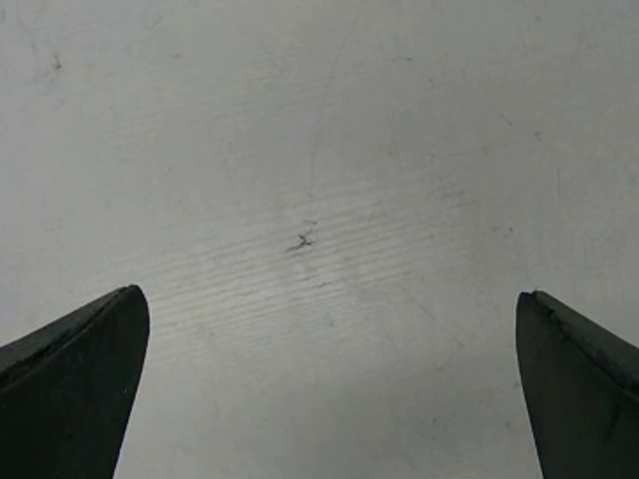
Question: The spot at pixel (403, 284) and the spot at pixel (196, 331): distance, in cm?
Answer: 11.0cm

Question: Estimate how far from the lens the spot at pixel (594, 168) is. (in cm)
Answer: 35.9cm

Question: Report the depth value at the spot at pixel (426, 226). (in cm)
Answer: 36.1cm

